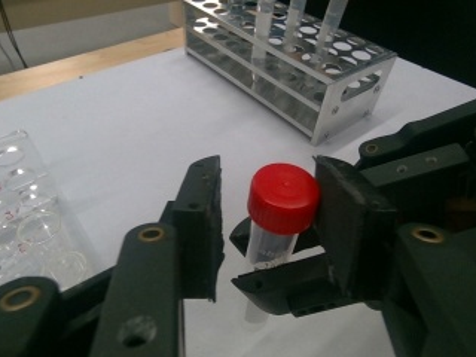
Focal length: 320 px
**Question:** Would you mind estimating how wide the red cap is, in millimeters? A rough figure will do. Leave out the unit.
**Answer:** 18

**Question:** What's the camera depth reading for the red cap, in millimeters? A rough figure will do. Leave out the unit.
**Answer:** 88

